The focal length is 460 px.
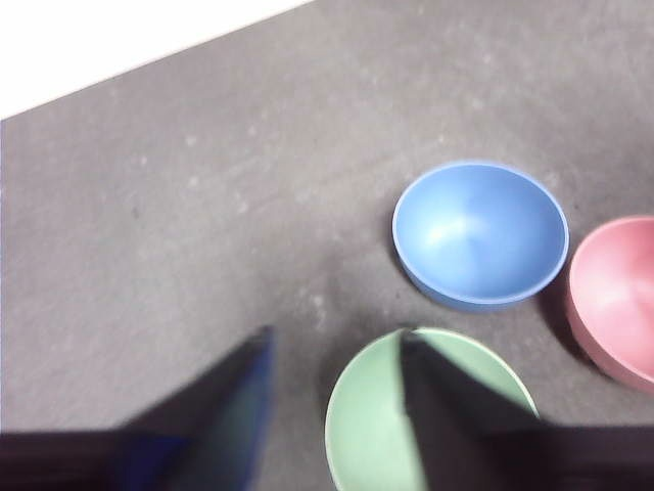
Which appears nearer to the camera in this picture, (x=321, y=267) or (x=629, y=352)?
(x=629, y=352)

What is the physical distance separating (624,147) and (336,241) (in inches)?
13.83

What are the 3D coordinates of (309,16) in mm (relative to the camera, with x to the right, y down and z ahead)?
(-42, -380, 771)

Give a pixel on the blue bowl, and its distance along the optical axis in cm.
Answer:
[480, 233], 48.2 cm

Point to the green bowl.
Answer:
(378, 429)

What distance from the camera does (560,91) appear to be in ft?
1.982

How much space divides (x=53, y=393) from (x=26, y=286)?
145 mm

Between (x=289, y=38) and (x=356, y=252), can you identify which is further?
(x=289, y=38)

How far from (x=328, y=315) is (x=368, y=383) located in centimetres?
10.2

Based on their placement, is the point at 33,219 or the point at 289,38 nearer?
the point at 33,219

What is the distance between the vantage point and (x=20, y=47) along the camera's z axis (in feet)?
2.136

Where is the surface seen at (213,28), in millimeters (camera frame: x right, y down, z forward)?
(-198, -355, 758)

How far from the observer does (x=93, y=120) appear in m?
0.684

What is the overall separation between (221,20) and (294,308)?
1.745ft

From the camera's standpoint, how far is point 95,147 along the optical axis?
64.9cm

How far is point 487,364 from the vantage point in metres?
0.355

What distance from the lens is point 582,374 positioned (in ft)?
1.330

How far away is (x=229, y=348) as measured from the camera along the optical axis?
1.509 feet

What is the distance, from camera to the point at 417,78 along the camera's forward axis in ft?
2.142

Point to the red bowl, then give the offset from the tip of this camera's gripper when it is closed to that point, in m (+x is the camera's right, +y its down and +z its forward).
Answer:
(619, 297), offset (0.268, 0.021, 0.306)
